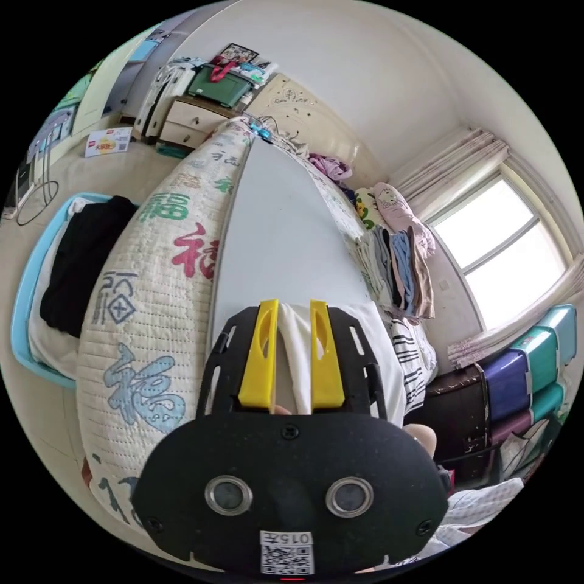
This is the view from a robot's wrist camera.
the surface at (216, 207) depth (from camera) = 0.36 m
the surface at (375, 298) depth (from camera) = 0.74 m
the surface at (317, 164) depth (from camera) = 1.68 m
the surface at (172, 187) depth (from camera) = 0.31 m
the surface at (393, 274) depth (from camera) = 0.78 m
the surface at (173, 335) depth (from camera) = 0.19 m
